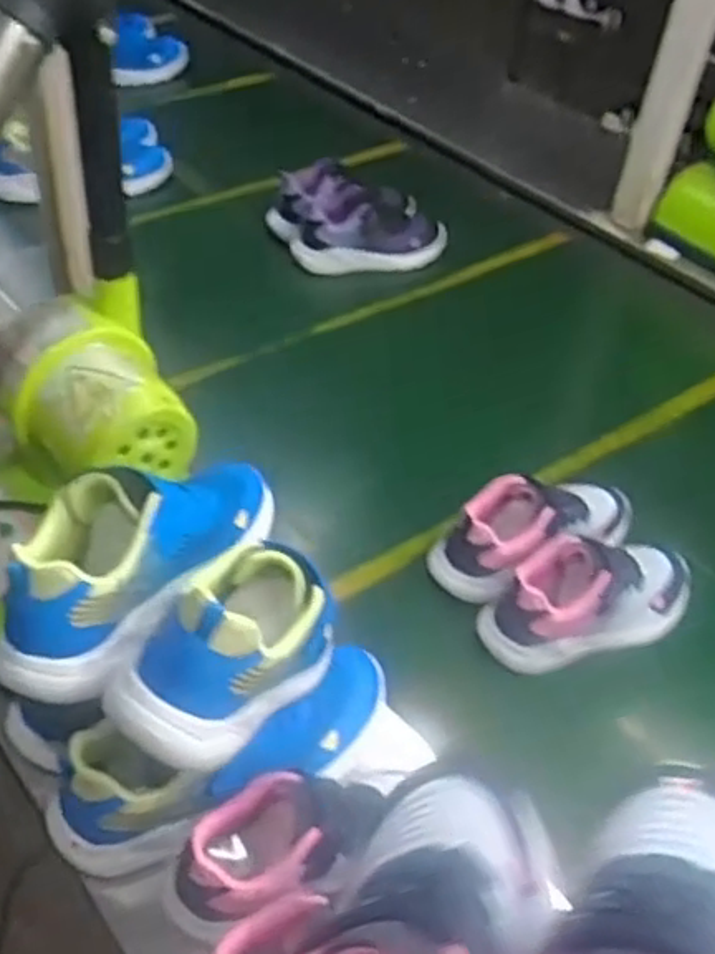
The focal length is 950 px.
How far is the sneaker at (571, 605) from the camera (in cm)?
84.3
